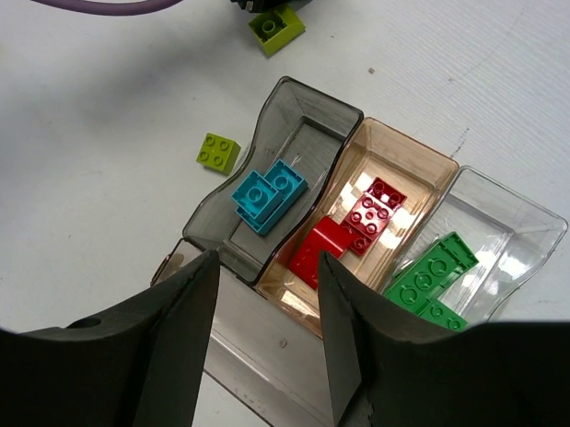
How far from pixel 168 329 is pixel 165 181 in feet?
1.05

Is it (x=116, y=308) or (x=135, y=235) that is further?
(x=135, y=235)

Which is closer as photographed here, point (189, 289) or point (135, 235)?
point (189, 289)

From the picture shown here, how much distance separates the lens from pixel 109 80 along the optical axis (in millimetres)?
421

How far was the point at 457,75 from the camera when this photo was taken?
13.08 inches

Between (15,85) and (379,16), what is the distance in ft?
1.47

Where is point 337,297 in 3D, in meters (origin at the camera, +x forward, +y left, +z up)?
(0.098, -0.014, -0.023)

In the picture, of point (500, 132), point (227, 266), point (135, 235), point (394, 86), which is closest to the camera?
point (227, 266)

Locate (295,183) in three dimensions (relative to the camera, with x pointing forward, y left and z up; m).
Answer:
(0.331, -0.009, 0.027)

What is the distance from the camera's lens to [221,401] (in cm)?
33.3

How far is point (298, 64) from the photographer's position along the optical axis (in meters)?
0.37

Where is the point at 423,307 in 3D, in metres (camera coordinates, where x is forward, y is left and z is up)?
(0.282, -0.109, -0.074)

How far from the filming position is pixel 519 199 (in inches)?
9.68

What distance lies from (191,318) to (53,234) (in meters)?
0.38

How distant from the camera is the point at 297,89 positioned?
0.30 m

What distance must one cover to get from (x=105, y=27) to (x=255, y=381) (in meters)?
0.44

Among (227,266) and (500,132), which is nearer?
(227,266)

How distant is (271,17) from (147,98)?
16.1 cm

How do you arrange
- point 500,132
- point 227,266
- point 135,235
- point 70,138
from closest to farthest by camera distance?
point 227,266
point 500,132
point 135,235
point 70,138

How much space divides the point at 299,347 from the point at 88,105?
0.36 meters

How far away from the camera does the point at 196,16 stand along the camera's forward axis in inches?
15.99

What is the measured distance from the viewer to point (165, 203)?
0.38m

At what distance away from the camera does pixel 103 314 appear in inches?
3.24
